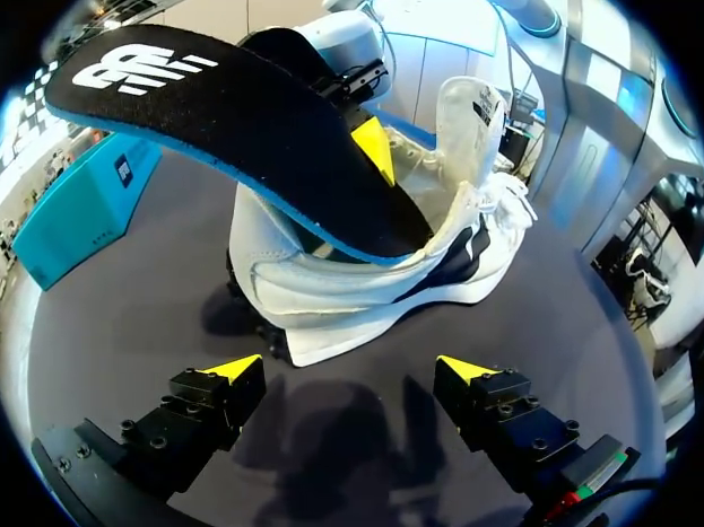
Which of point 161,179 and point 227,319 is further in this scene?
point 161,179

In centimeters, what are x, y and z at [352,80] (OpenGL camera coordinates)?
(0.0, 14.5, -14.9)

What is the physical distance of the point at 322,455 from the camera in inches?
4.52

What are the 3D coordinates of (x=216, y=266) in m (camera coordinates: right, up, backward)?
(-0.134, -0.003, -0.210)

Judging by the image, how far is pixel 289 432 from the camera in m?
0.124

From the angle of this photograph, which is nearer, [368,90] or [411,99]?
[368,90]

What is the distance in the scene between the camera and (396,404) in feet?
0.458

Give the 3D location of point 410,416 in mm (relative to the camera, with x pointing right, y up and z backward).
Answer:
(40, -103, -133)

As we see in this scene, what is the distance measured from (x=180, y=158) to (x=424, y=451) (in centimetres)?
64.1

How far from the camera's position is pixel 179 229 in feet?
0.807

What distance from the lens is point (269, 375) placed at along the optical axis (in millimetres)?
149

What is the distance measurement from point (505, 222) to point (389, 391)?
169 mm

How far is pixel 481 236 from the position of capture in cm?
15.5

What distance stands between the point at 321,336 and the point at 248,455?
10.1 centimetres

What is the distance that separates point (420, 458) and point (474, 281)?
0.145m

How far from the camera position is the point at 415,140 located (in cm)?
44.2

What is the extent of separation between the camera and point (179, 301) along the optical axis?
7.13 inches

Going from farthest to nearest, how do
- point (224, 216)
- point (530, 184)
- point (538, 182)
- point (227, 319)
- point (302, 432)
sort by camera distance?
point (530, 184) → point (538, 182) → point (224, 216) → point (227, 319) → point (302, 432)

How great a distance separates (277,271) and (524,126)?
2.900 meters

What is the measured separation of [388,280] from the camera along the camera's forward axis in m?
0.120

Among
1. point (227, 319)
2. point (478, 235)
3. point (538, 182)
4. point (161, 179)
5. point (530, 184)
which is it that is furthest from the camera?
point (530, 184)

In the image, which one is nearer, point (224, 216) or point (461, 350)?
point (461, 350)

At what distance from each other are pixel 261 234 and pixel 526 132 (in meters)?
2.898
